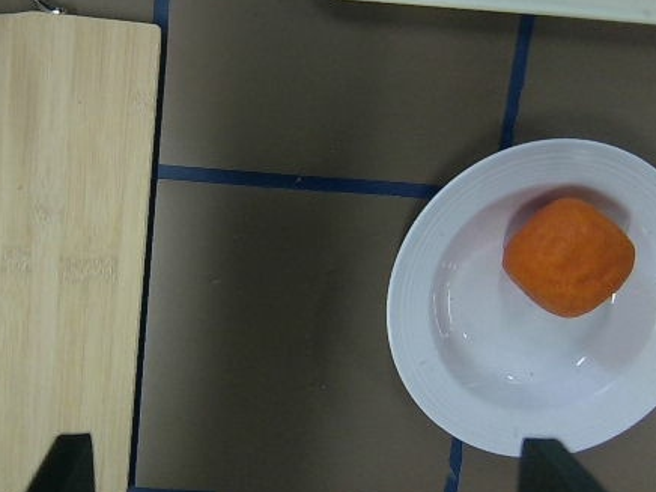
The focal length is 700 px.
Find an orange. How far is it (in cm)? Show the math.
Location: (569, 258)
Endpoints: (530, 218), (608, 296)
Apparent size = sqrt((608 - 530)**2 + (296 - 218)**2) = 110 px
True size ~ 6.8 cm
Depth = focal length * true size / apparent size = 700 * 6.8 / 110 = 43.3 cm
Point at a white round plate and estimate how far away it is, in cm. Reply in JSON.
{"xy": [501, 370], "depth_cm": 50.3}
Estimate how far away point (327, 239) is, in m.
0.487
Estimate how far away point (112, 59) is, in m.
0.448
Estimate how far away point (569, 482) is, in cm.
12.7
